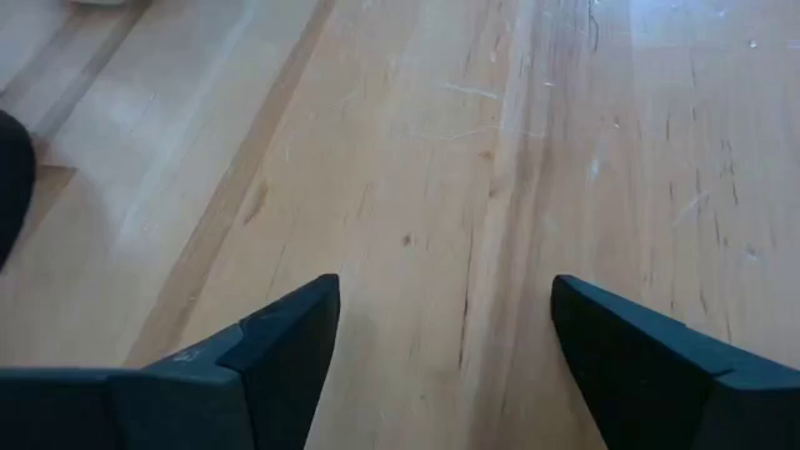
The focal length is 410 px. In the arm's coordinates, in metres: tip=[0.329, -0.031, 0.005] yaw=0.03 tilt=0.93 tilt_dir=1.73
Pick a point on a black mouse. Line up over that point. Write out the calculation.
Black mouse: at (18, 158)
Spot straight below the gripper: (443, 308)
Offset right in the image ≈ -0.174 m
Offset up in the image ≈ 0.074 m
Image right, in the arm's axes = (cos(yaw), sin(yaw)) = (cos(0.03), sin(0.03)) = (1.000, 0.030)
Image up, in the arm's axes = (-sin(yaw), cos(yaw)) = (-0.030, 1.000)
Move = offset right · image right + offset up · image up = -0.174 · (1.000, 0.030) + 0.074 · (-0.030, 1.000) = (-0.176, 0.069) m
Goal = tip + move = (0.329, -0.031) + (-0.176, 0.069) = (0.153, 0.038) m
Length of the move = √((-0.176)² + 0.069²) = 0.189 m
Lined up before moving (within 0.02 m)? 0.189 ≥ 0.02, so no
